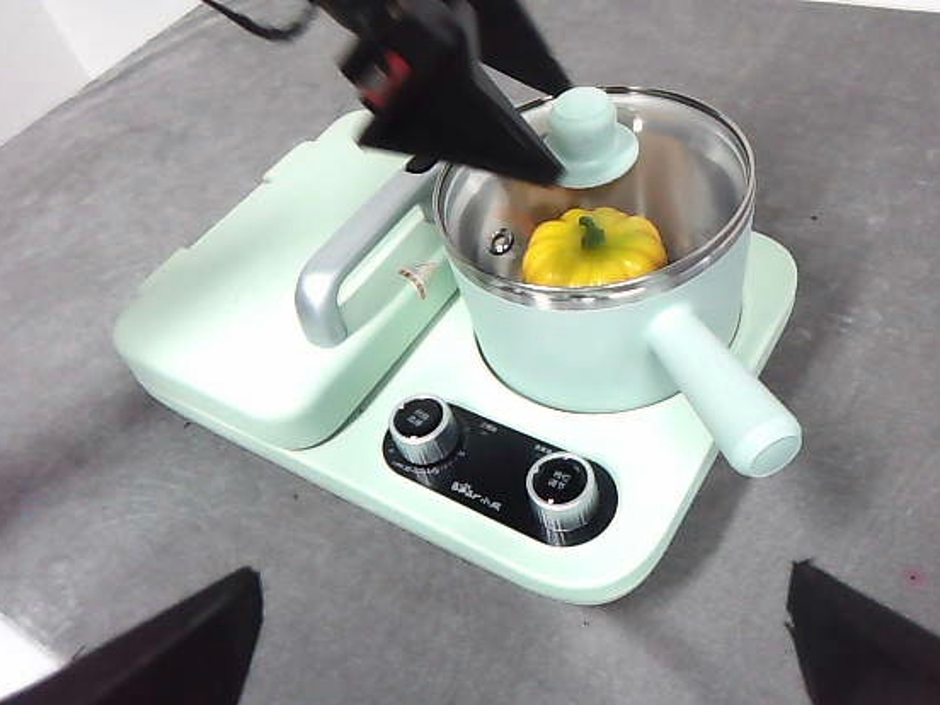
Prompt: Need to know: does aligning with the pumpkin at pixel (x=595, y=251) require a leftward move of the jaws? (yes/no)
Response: No.

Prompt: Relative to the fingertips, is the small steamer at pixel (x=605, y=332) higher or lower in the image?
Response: The small steamer at pixel (x=605, y=332) is higher in the image.

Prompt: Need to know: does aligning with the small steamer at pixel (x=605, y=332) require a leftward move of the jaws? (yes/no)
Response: No.

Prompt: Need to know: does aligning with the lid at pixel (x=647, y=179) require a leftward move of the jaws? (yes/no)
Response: No.

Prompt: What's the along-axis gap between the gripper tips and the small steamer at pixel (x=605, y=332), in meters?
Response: Still 0.235 meters.

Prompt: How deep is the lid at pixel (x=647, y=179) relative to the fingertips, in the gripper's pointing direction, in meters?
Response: I'd say 0.318 meters.

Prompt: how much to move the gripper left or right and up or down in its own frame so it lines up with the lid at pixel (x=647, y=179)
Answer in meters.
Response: Aligning the claw with the lid at pixel (x=647, y=179) in gripper coordinates takes 0.065 meters to the right and 0.037 meters up.

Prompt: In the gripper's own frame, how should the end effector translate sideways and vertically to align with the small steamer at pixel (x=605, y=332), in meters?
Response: Shift 0.037 meters to the right and 0.023 meters down.

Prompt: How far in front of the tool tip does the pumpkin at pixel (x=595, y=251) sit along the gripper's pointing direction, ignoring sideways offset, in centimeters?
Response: About 29.9 centimeters, forward only.

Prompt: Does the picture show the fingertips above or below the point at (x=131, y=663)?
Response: In the picture, the fingertips are above the point at (x=131, y=663).

